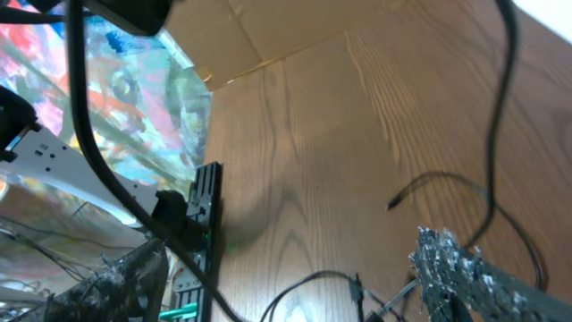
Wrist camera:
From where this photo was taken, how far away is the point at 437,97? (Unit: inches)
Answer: 22.4 inches, roughly.
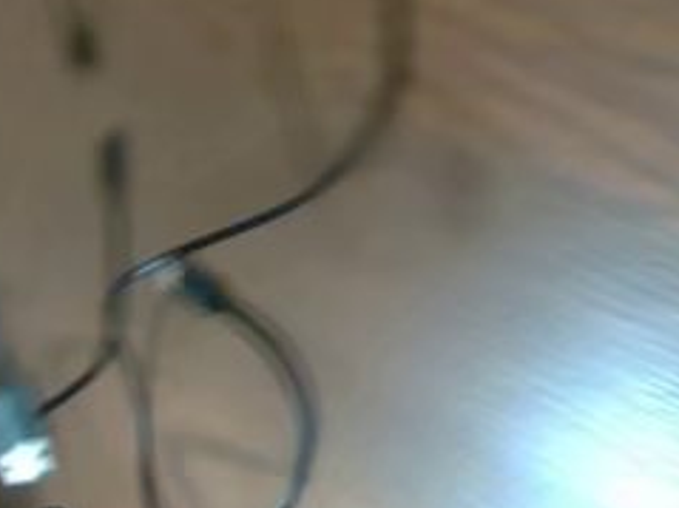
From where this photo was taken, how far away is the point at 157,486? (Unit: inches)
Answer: 21.1 inches, roughly.
